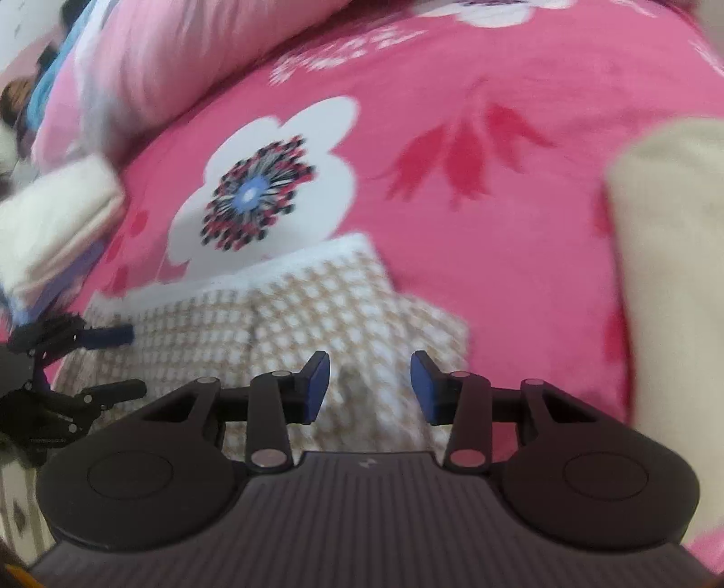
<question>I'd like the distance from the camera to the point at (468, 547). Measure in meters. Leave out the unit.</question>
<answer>0.036</answer>
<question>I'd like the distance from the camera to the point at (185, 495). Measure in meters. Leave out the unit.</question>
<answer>0.043</answer>
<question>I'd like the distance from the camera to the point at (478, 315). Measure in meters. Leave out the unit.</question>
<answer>0.204</answer>
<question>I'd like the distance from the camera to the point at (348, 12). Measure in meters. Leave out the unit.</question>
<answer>0.401</answer>
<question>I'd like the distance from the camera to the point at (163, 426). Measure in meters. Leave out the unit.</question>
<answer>0.060</answer>
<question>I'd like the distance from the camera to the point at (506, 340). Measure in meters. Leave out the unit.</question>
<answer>0.191</answer>
